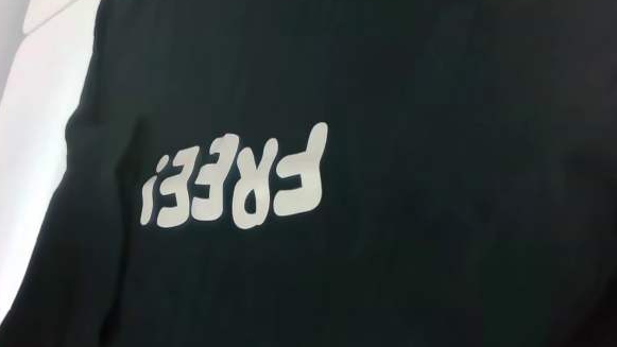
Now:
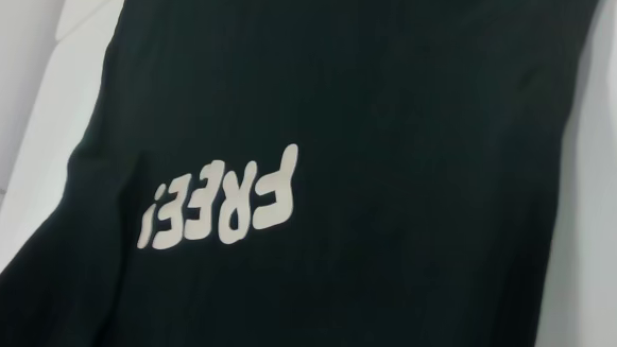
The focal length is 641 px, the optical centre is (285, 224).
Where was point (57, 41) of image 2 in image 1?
[26, 35]
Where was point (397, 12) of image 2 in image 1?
[448, 59]
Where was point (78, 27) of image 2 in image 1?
[49, 21]
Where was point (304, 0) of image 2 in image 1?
[324, 27]
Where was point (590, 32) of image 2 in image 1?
out of view
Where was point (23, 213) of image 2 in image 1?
out of view
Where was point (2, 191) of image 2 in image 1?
out of view
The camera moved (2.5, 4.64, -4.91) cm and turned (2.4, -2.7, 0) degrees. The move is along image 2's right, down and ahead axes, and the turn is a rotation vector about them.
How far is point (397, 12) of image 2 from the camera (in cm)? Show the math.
Match in image 1: (448, 59)
Lens distortion: small
Without the rotation = (448, 59) rotated by (-2.4, 2.7, 0) degrees = (479, 85)
Disparity in x = 479 − 397 = 82 px
Pixels from centre = 479 − 285 = 194 px
Depth = (focal length × move right − pixels from centre × move ahead) ÷ disparity = (641 × 2.5 − 194 × (-4.91)) ÷ 82 = (1602.5 − (-952.54)) ÷ 82 = 2555.04 ÷ 82 = 31.2 cm
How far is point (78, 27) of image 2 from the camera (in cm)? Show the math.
Match in image 1: (49, 21)
Lens distortion: small
Without the rotation = (49, 21) rotated by (-2.4, 2.7, 0) degrees = (85, 53)
Disparity in y = 53 − 27 = 26 px
Pixels from centre = 53 − 224 = -171 px
Depth = (focal length × move down − pixels from centre × move ahead) ÷ disparity = (641 × 4.64 − (-171) × (-4.91)) ÷ 26 = (2974.24 − 839.61) ÷ 26 = 2134.63 ÷ 26 = 82.1 cm
